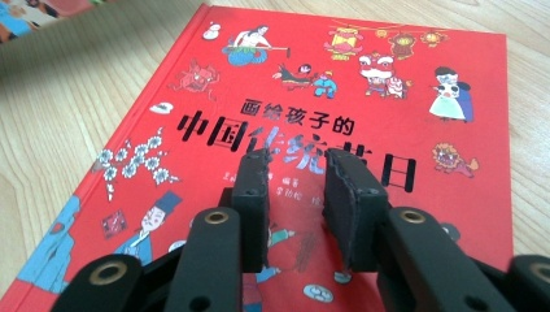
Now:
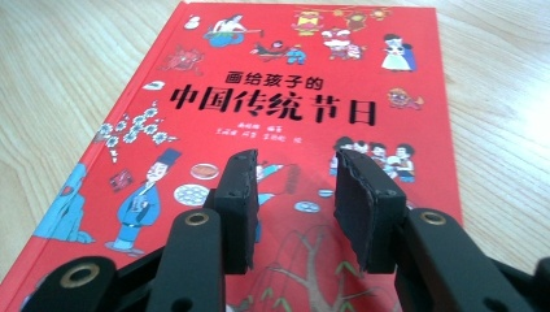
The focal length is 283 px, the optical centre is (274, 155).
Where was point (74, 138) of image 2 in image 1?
[76, 157]
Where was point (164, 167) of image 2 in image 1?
[161, 214]
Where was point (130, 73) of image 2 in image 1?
[141, 85]
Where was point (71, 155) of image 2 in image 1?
[71, 179]
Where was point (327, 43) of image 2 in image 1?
[364, 73]
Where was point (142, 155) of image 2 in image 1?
[139, 195]
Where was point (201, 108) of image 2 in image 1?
[210, 143]
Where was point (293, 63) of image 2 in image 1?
[321, 95]
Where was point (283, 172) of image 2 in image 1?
[295, 240]
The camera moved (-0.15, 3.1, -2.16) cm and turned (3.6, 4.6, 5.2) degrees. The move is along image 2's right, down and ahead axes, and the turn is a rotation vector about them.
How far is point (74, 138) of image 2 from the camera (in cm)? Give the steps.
Same point in image 1: (76, 157)
Lens distortion: small
Corrected for the turn = (76, 157) rotated by (-3.6, -4.6, -5.2) degrees = (41, 196)
Disparity in y = 196 - 138 = 58 px
Pixels from centre = 196 - 155 = 41 px
Depth = (focal length * move down - pixels from centre * move ahead) / disparity = (283 * 3.1 - 41 * (-2.16)) / 58 = (877.3 - (-88.56)) / 58 = 965.86 / 58 = 16.7 cm
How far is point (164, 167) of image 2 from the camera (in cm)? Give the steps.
Same point in image 1: (161, 214)
Lens distortion: small
Corrected for the turn = (161, 214) rotated by (-3.6, -4.6, -5.2) degrees = (139, 247)
Disparity in y = 247 - 167 = 80 px
Pixels from centre = 247 - 155 = 92 px
Depth = (focal length * move down - pixels from centre * move ahead) / disparity = (283 * 3.1 - 92 * (-2.16)) / 80 = (877.3 - (-198.72)) / 80 = 1076.02 / 80 = 13.5 cm
